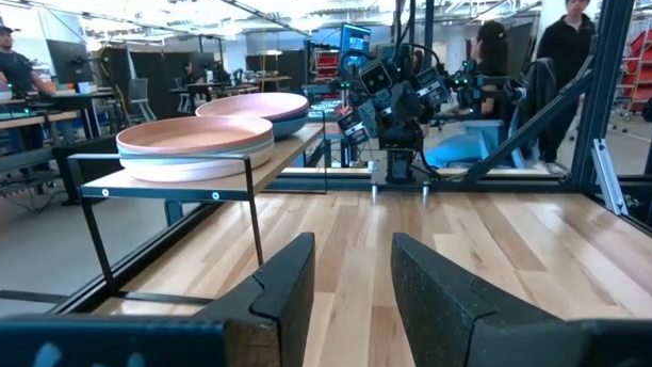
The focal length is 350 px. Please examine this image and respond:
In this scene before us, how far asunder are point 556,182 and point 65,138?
14.598 feet

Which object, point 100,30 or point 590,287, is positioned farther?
point 100,30

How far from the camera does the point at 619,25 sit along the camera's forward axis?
574mm

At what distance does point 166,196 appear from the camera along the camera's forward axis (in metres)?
0.356

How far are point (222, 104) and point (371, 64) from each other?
277 millimetres

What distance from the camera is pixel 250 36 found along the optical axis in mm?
4251

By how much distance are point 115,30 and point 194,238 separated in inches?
188.14

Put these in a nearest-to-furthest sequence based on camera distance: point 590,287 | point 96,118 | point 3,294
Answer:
point 590,287
point 3,294
point 96,118

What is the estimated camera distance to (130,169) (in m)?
0.366

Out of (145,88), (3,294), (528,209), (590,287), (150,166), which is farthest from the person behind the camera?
(145,88)

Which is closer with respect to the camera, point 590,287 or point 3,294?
point 590,287

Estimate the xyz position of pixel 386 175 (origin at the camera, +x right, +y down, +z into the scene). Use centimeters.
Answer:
(13.6, -1.8, 78.4)

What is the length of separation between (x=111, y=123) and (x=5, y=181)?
4.021 feet

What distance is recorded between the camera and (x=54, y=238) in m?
2.718

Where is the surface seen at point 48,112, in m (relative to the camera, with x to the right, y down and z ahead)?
(-2.769, -0.706, 3.414)

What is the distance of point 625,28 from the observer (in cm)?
57.3

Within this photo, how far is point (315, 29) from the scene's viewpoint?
4.007m

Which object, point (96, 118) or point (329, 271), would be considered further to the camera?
point (96, 118)

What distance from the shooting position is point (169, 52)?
4.365 meters

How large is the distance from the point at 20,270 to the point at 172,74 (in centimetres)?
292.7

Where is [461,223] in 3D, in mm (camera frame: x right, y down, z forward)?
(231, 68, 585)

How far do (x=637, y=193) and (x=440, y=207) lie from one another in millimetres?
369

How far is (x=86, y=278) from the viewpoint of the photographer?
2136 millimetres
